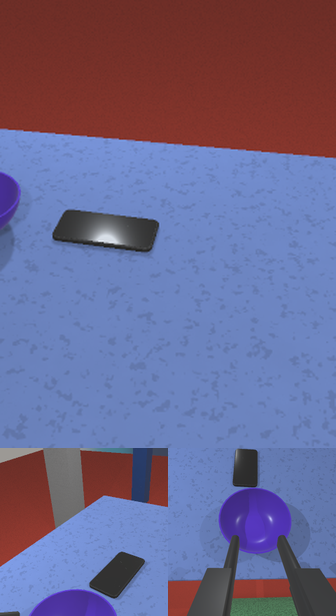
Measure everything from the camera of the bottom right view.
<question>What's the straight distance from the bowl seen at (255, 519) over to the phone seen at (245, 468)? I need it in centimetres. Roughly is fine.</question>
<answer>I'd say 16 cm.</answer>
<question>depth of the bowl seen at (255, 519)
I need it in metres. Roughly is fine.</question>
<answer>Its depth is about 0.28 m.</answer>
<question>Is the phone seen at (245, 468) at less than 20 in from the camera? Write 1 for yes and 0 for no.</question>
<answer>1</answer>
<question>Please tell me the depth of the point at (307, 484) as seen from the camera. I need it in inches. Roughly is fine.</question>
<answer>Approximately 13 in.</answer>
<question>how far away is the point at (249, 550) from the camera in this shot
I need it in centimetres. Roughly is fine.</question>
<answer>Approximately 22 cm.</answer>
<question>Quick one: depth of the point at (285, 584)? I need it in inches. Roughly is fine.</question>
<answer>The depth is 41 in.</answer>
